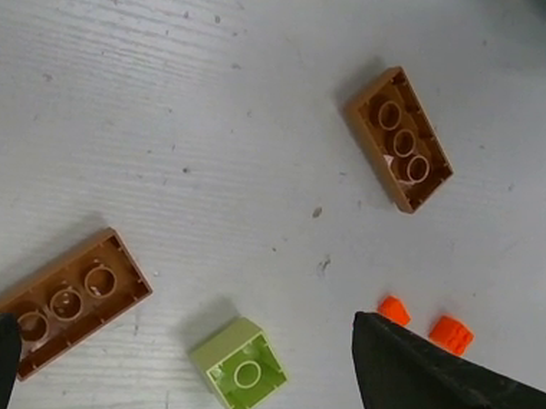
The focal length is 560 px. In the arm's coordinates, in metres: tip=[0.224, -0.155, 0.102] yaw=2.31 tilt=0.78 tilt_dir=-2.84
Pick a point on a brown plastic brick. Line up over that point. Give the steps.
Brown plastic brick: at (95, 283)
Where the gripper would land: (106, 263)
Error right in the image ≈ -0.005 m
Error up in the image ≈ -0.008 m
Image right, in the arm's axes = (cos(yaw), sin(yaw)) = (cos(2.31), sin(2.31)) = (-0.674, 0.739)
Image up, in the arm's axes = (-sin(yaw), cos(yaw)) = (-0.739, -0.674)
Move = error right · image right + error up · image up = -0.005 · (-0.674, 0.739) + (-0.008) · (-0.739, -0.674) = (0.009, 0.002) m
New position = tip + move = (0.224, -0.155) + (0.009, 0.002) = (0.233, -0.153) m
Length of the move = √(0.009² + 0.002²) = 0.009 m
Lined up already (within 0.02 m)? 0.009 < 0.02, so yes
